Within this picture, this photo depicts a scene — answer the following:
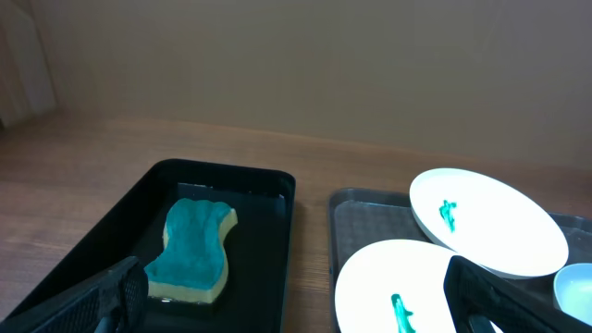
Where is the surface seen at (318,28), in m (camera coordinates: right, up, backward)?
(0.038, 0.241, -0.518)

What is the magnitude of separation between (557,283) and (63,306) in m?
0.41

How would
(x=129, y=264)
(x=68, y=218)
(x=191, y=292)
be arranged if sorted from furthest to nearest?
(x=68, y=218) > (x=191, y=292) > (x=129, y=264)

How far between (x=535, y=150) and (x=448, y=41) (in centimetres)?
30.4

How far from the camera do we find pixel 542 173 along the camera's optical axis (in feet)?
1.91

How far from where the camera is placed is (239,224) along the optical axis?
0.36 meters

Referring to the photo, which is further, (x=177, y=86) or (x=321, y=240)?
(x=177, y=86)

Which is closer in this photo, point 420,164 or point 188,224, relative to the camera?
point 188,224

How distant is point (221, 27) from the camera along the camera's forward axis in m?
0.53

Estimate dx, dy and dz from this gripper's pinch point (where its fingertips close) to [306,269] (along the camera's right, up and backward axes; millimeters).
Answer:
(11, -73, -219)

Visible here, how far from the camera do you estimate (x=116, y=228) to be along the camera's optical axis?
0.30 meters

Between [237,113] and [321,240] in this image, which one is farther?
[237,113]

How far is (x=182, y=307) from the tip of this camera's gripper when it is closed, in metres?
0.21

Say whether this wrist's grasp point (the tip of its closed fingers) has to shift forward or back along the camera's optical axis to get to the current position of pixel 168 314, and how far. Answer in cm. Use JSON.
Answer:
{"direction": "forward", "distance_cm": 15.8}

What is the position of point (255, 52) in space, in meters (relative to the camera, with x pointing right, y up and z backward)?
(-0.074, 0.209, -0.544)

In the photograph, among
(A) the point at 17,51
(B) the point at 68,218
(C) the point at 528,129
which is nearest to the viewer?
(B) the point at 68,218

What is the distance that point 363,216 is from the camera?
1.311 feet

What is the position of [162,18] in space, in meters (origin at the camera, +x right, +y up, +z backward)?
(-0.236, 0.261, -0.524)

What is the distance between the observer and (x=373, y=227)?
384 millimetres

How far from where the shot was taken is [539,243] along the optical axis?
1.181ft

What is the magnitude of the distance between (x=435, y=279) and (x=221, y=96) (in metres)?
0.48

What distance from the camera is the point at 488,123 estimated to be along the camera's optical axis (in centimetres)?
58.5

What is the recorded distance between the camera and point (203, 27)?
1.729 feet

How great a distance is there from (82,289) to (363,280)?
26.4 centimetres

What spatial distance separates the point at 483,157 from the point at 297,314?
0.54 metres

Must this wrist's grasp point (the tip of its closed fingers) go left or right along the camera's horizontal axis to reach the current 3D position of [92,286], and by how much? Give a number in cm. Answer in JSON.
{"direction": "left", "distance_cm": 4.9}

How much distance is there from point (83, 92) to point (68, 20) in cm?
13.2
